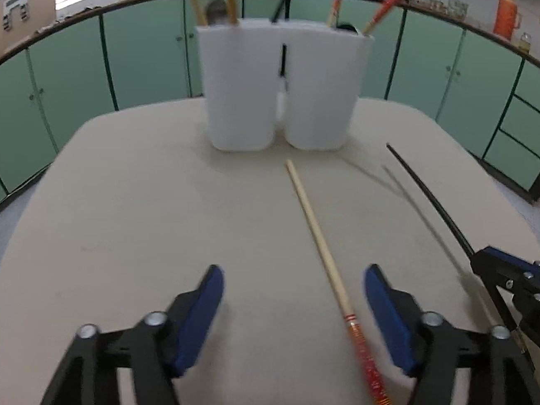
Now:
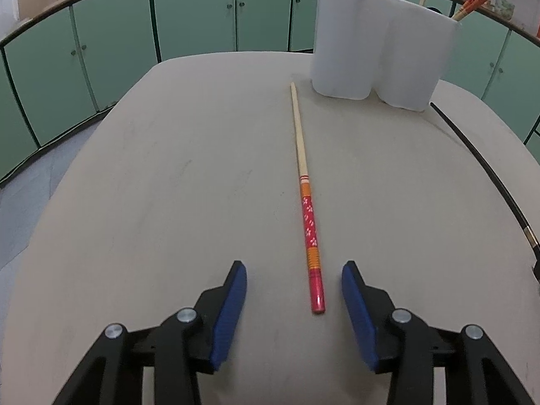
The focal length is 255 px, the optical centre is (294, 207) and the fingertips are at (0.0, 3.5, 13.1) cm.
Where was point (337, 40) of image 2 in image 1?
[224, 86]
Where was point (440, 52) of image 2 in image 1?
[349, 77]
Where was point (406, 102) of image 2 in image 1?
[318, 141]
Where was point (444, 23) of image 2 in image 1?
[347, 41]
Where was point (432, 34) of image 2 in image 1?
[335, 56]
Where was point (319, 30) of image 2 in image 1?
[205, 77]
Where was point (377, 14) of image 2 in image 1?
[264, 48]
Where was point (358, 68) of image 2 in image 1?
[253, 115]
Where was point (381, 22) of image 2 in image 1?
[270, 56]
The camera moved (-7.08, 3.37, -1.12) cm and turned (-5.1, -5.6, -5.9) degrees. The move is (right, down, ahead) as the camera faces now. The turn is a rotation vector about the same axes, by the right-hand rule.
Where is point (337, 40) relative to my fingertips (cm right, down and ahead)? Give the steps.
In image 1: (224, 86)
Lens distortion: too large to triangulate
Depth ≈ 20.2 cm
Right of the camera ≈ 4.0 cm
Down from the camera ≈ -15.7 cm
From the fingertips = (right, down, depth) - fingertips = (4.0, -15.7, 20.2) - (0.0, 3.5, 13.1) = (4.0, -19.2, 7.1) cm
Between the fingers? no
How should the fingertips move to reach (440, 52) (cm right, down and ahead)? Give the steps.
In image 1: (349, 77)
Lens distortion: too large to triangulate
Depth ≈ 19.7 cm
Right of the camera ≈ 15.2 cm
Down from the camera ≈ -16.1 cm
From the fingertips = (right, down, depth) - fingertips = (15.2, -16.1, 19.7) - (0.0, 3.5, 13.1) = (15.2, -19.6, 6.6) cm
Between the fingers? no
